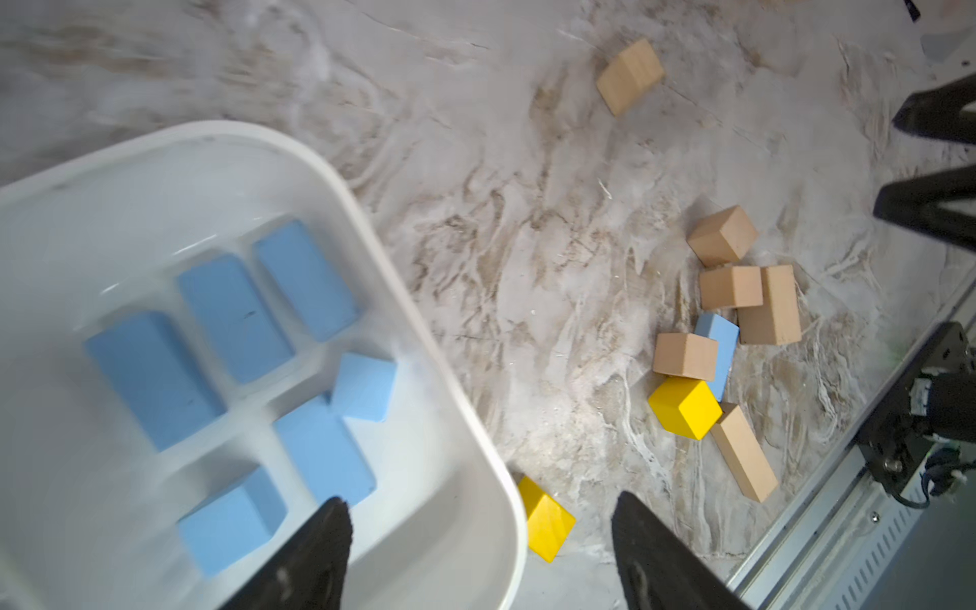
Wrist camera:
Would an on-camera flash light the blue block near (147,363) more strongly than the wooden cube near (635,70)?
Yes.
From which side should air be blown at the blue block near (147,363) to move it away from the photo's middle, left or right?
Right.
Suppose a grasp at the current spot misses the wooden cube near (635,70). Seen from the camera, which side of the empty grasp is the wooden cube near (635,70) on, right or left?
Right.
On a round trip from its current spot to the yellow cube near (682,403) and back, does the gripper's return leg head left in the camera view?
Yes.
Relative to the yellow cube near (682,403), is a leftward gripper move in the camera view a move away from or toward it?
Away from.
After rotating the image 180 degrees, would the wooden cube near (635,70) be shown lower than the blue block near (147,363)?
Yes.
